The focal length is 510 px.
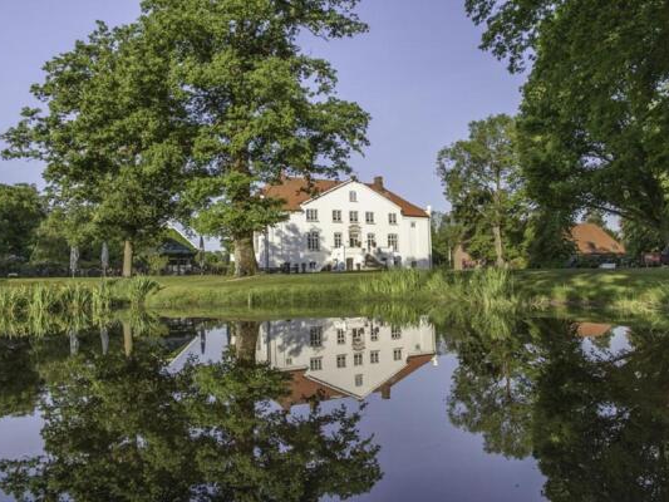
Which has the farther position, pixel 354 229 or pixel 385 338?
pixel 354 229

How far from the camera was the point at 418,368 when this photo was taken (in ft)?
20.9

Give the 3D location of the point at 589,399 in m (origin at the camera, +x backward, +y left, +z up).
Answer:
(-4.28, -2.18, -1.27)

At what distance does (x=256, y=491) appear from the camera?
110 inches

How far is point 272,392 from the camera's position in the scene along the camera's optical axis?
5.12 meters

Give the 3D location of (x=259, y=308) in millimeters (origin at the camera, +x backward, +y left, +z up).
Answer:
(-16600, 2438, -1858)

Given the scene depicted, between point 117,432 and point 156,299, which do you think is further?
point 156,299

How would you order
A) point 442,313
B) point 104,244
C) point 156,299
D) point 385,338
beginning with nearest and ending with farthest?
point 385,338 < point 442,313 < point 156,299 < point 104,244

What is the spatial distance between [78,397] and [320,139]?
17677mm

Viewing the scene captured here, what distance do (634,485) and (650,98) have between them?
6.72m

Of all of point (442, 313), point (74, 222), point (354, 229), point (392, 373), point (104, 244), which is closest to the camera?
point (392, 373)

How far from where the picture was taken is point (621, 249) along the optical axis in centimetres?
6034

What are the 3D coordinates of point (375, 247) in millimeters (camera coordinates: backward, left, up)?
(-45998, -3781, 280)

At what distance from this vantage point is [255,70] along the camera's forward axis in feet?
61.6

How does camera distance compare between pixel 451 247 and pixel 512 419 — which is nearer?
pixel 512 419

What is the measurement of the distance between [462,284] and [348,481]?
513 inches

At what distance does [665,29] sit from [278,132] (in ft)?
46.8

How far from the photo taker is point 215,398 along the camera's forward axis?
4870mm

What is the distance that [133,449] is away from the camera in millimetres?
3509

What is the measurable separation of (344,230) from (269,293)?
27.1m

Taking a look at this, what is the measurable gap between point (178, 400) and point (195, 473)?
74.0 inches

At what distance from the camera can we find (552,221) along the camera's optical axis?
30087 millimetres

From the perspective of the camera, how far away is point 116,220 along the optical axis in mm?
23512
